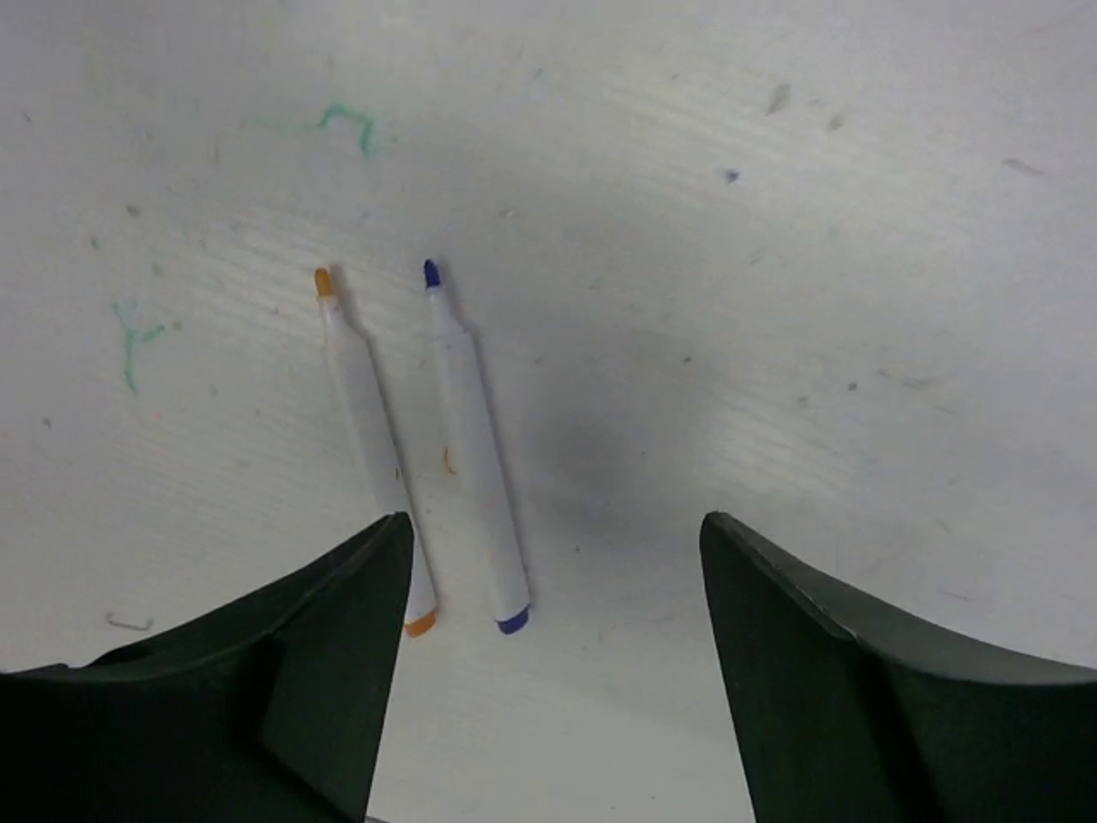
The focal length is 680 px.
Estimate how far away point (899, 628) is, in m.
0.08
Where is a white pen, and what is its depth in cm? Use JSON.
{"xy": [470, 436], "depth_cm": 19.5}
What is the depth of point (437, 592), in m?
0.21
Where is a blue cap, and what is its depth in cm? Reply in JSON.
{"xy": [511, 624], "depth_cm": 21.4}
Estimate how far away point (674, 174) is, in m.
0.17
